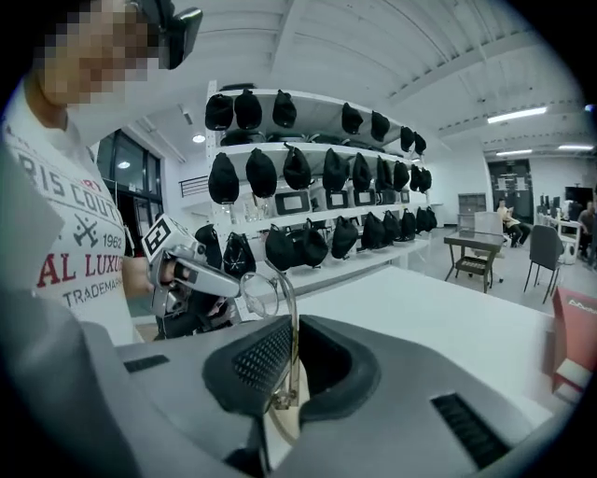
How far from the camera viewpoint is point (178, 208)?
4.165 m

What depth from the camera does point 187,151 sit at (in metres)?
3.674

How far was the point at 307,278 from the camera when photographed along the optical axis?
2.751ft

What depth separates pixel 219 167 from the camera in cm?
52.1

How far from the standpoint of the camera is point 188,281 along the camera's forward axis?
0.168 meters

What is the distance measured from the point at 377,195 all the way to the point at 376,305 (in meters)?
1.115

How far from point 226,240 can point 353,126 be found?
1082 mm

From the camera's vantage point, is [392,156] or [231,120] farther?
[392,156]

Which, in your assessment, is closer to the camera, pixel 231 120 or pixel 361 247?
pixel 231 120

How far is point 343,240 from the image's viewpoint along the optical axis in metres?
0.780

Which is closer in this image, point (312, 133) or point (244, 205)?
point (244, 205)

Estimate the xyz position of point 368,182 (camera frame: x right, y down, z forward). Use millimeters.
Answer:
(469, -398, 830)

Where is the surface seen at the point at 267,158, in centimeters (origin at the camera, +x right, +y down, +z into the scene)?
(-14.3, -39.5, 59.2)

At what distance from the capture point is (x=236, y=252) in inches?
25.46

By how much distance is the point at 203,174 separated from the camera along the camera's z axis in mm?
4223

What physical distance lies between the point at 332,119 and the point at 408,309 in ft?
4.554

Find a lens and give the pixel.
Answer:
[258,294]

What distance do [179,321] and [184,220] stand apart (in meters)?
5.060
